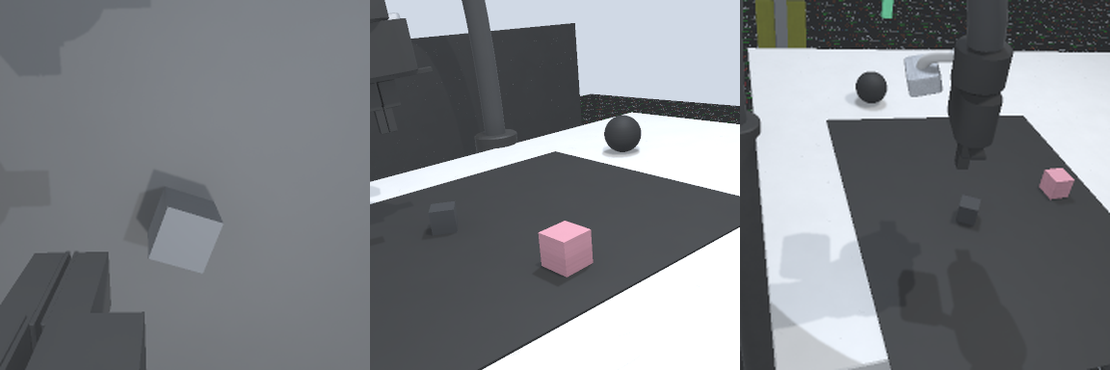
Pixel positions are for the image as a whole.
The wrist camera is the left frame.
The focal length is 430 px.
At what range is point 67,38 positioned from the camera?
21.3 cm

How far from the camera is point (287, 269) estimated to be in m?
0.27

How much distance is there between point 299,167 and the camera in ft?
0.81

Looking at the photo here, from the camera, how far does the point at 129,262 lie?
258 millimetres

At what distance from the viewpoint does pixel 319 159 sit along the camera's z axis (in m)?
0.25

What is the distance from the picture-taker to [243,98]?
0.23 meters

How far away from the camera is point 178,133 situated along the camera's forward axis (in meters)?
0.23

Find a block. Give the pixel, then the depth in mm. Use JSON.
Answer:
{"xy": [184, 230], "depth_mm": 221}
